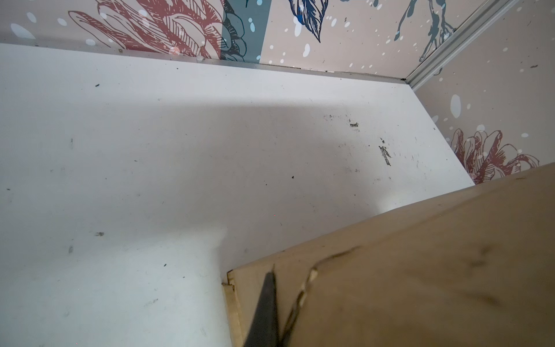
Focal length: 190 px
Between the spot at pixel <172, 164> and the spot at pixel <191, 270>, the one that comes first in depth is the spot at pixel <191, 270>.
Of the two, the spot at pixel <219, 323> and the spot at pixel <252, 220>, the farther is the spot at pixel <252, 220>.
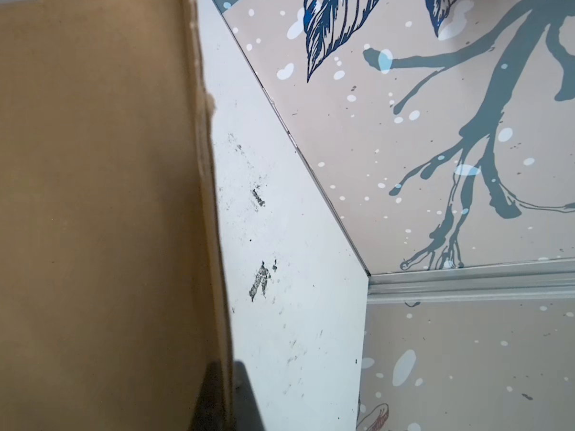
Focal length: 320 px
Between the spot at pixel <517, 292> and the spot at pixel <282, 319>, the one that comes first in depth is the spot at pixel <282, 319>.
Of the two, the spot at pixel <474, 165> and the spot at pixel <462, 76>, the farther is the spot at pixel <474, 165>.
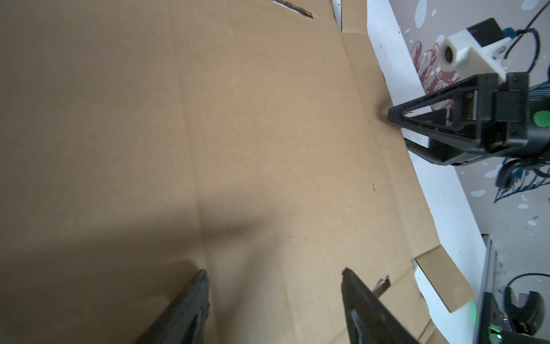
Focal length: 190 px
Between the spot at pixel <489, 235> and the spot at pixel <261, 218>, the one that comes first in depth is the spot at pixel <261, 218>.
Of the two, the spot at pixel <198, 334> and the spot at pixel <300, 87>, the farther is the spot at pixel <300, 87>.
